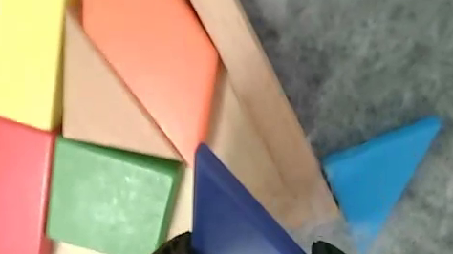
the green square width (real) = 39 mm
